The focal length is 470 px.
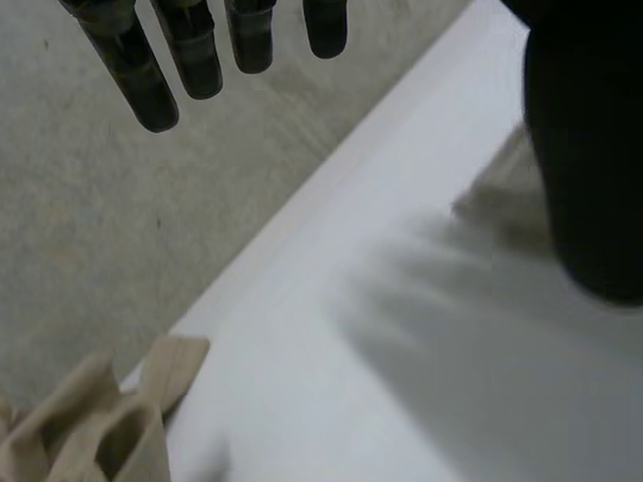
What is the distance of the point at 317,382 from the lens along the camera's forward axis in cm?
23.9

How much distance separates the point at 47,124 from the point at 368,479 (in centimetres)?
53.3

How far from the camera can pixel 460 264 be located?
0.719 ft

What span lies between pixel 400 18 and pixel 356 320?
1.637 ft

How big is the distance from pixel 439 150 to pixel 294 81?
32.0 centimetres

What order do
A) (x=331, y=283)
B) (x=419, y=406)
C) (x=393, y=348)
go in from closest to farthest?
(x=419, y=406) < (x=393, y=348) < (x=331, y=283)

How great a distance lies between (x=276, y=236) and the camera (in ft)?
1.705

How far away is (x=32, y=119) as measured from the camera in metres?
0.528

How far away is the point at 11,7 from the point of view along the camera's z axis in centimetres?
50.3

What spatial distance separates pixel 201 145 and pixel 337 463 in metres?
0.467

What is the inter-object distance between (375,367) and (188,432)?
168 mm

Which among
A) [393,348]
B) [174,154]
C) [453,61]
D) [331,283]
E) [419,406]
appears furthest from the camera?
[174,154]

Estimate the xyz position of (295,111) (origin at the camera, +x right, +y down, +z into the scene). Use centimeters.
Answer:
(-3.2, -16.7, 59.8)

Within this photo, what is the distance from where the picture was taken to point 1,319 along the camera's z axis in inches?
22.01

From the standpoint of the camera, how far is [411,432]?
170mm

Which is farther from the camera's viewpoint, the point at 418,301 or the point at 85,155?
the point at 85,155

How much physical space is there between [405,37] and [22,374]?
64.2 centimetres

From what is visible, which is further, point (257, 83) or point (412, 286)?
point (257, 83)

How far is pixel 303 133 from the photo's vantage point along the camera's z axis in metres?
0.605

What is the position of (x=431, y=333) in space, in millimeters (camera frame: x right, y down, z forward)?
(47, 40, 200)

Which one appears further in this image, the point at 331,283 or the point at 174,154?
the point at 174,154

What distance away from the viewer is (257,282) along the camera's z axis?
44.6 centimetres

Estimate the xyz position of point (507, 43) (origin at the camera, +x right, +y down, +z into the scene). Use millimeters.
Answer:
(155, -164, 376)
